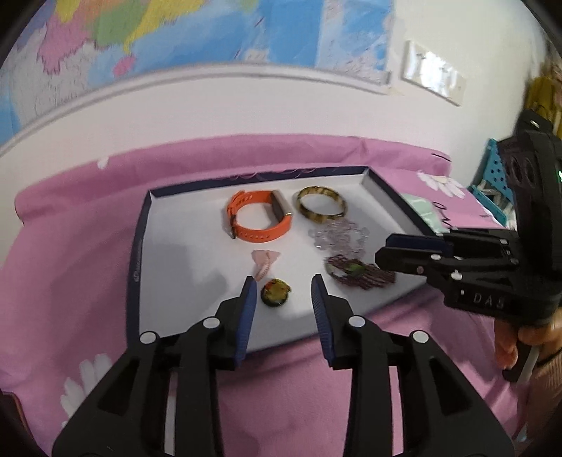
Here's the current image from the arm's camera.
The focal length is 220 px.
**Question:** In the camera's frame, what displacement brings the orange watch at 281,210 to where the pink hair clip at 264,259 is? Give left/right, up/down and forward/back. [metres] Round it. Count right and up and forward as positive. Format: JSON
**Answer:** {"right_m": -0.02, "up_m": -0.05, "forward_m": -0.02}

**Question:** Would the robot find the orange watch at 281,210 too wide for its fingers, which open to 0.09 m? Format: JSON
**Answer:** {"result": false}

